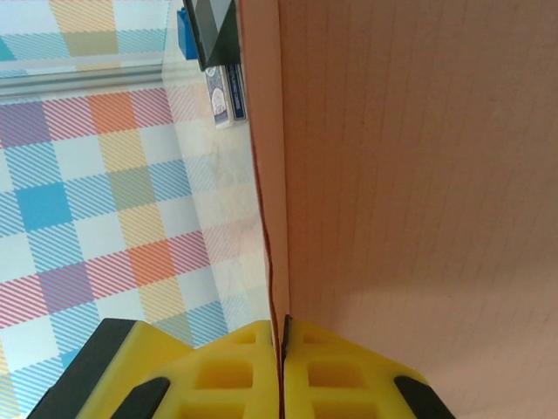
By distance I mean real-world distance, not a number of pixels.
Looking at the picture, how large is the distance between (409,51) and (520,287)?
87mm

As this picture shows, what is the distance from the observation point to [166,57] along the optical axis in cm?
63.6

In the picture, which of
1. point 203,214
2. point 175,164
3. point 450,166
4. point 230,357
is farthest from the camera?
point 175,164

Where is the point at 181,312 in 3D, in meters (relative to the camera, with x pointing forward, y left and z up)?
(0.789, 0.215, -0.234)

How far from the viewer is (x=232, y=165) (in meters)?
0.418

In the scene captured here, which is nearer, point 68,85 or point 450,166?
point 450,166

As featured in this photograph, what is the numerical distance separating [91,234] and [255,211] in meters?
0.516

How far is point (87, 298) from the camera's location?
72.0cm

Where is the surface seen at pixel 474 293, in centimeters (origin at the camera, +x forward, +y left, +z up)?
(11.3, -6.6, -2.7)

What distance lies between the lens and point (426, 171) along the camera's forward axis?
9.0 centimetres

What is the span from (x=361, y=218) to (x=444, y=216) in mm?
25

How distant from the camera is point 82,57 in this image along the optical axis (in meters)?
0.667

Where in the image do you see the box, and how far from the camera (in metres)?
(410, 175), 0.090 metres

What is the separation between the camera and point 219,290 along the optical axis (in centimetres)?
73.2

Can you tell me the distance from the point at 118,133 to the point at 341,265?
2.569 feet

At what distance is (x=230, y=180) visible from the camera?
0.443 meters

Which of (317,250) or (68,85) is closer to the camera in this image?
(317,250)

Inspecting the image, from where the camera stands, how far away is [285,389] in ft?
0.192
